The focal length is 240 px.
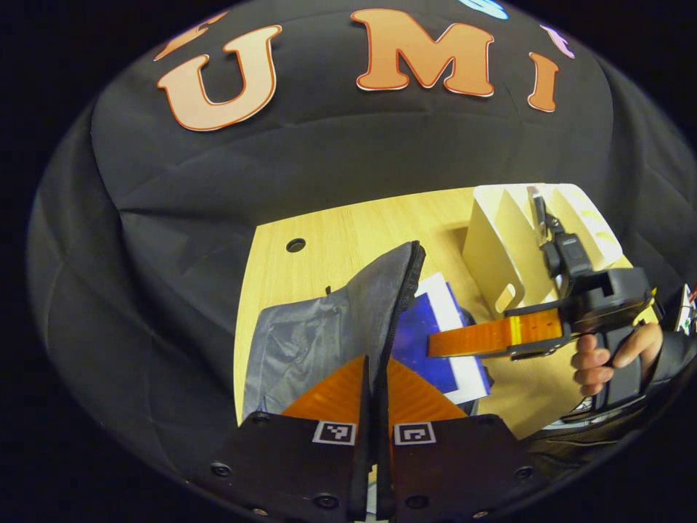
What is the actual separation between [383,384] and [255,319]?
0.450m

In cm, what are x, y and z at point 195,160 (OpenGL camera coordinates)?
(-42.7, 31.1, -47.8)

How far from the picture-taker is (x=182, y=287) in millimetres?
697

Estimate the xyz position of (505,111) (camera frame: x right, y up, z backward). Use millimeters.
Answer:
(418, 485, -400)

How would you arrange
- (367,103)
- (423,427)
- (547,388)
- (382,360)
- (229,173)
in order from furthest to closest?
(229,173) > (367,103) > (547,388) > (382,360) > (423,427)

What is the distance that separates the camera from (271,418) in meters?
0.065

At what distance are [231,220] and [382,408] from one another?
752mm

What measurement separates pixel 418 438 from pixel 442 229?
0.597m

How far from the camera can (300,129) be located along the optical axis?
0.473m

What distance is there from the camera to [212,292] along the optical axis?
0.763 meters

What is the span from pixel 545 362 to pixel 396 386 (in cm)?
43.0

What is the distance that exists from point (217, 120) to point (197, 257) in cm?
51.7

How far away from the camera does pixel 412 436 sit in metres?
0.055

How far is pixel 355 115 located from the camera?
1.491ft

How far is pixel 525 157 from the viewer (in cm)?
54.8

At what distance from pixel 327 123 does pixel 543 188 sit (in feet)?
1.792

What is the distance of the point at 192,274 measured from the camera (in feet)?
2.317

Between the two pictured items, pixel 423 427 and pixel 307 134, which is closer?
pixel 423 427

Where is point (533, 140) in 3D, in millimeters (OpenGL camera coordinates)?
(587, 464, -477)

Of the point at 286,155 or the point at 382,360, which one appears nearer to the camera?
the point at 382,360

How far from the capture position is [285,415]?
73 mm

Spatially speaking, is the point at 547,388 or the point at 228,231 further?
the point at 228,231

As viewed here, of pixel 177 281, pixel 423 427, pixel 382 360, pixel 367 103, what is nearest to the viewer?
pixel 423 427
